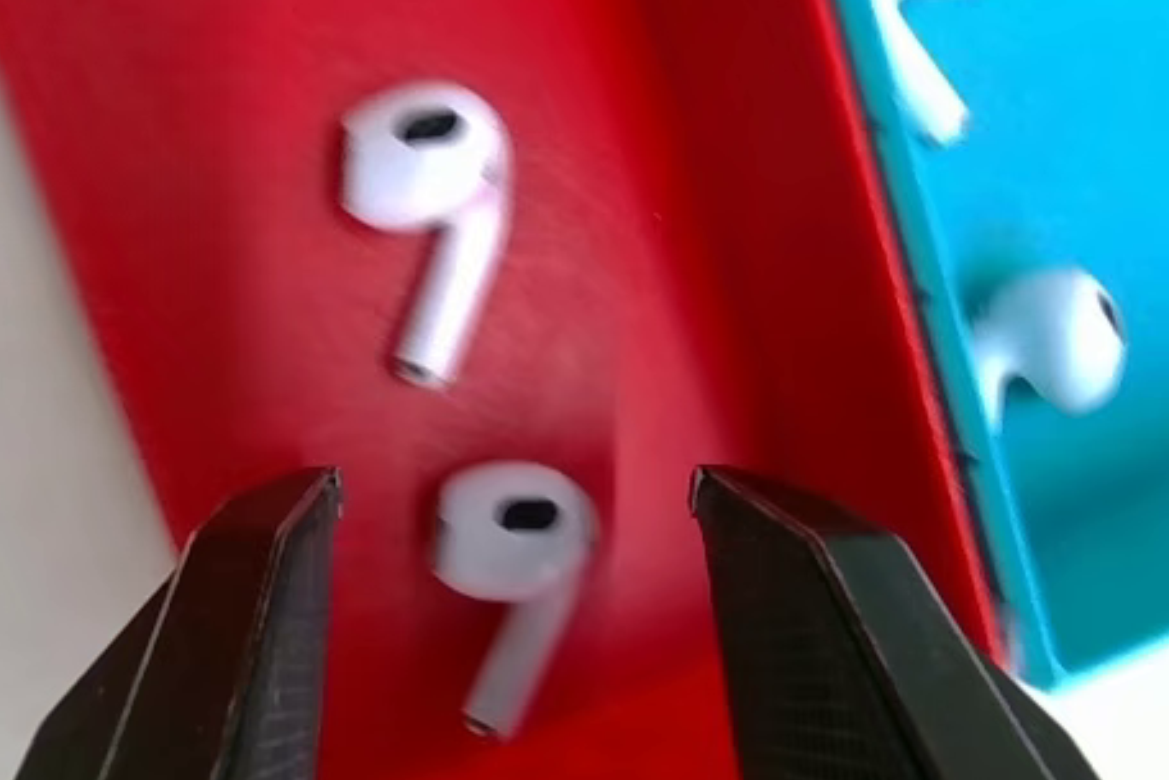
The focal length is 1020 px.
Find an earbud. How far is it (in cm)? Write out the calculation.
Position in the image: (424, 168)
Opposite edges: (418, 383), (429, 83)
Size in the image = √((429 − 418)² + (383 − 83)²) = 300 px
Real size ≈ 3.6 cm
Distance = focal length × real size ÷ size in the image = 1020 × 3.6 ÷ 300 = 12.2 cm
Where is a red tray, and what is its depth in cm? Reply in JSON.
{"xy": [629, 60], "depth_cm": 13.0}
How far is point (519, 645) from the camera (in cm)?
12.5
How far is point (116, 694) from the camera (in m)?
0.064
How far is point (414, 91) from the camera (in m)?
0.121
